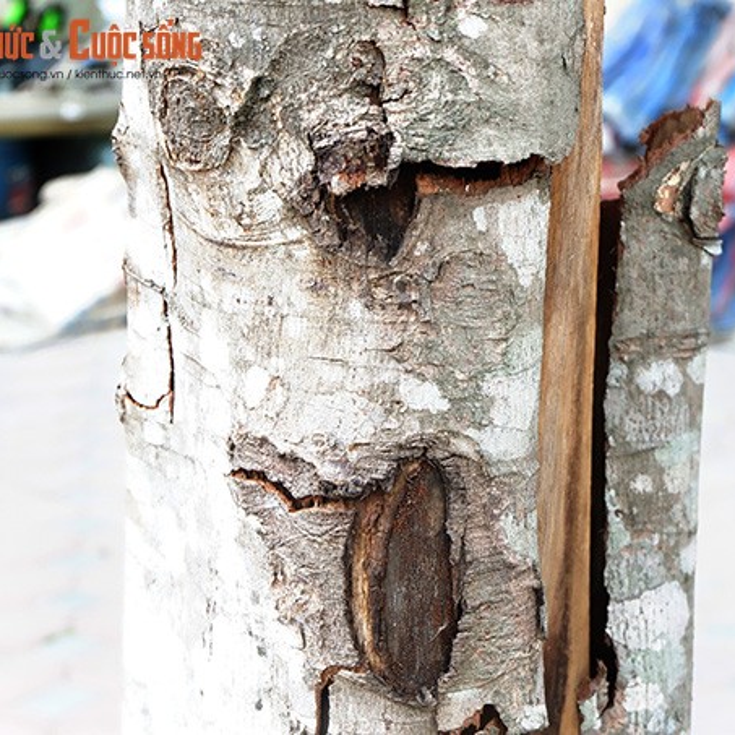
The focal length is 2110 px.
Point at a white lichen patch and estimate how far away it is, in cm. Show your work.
Pixel: (524, 234)
Edge pixels: (521, 197), (528, 286)
Apparent span = √((528 - 521)² + (286 - 197)²) = 89 px
True span ≈ 4.6 cm
Depth = focal length × true span / apparent span = 2110 × 4.6 / 89 = 109.1 cm
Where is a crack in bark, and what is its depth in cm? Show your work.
Pixel: (286, 494)
Edge pixels: (231, 476), (354, 507)
Apparent span = √((354 - 231)² + (507 - 476)²) = 127 px
True span ≈ 6.4 cm
Depth = focal length × true span / apparent span = 2110 × 6.4 / 127 = 106.3 cm
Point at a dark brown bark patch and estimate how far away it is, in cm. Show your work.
Pixel: (404, 581)
Edge pixels: (404, 696), (406, 463)
Apparent span = √((406 - 404)² + (696 - 463)²) = 233 px
True span ≈ 12.1 cm
Depth = focal length × true span / apparent span = 2110 × 12.1 / 233 = 109.6 cm
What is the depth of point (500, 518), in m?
1.100
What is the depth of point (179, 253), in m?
1.090
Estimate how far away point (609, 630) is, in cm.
128.5
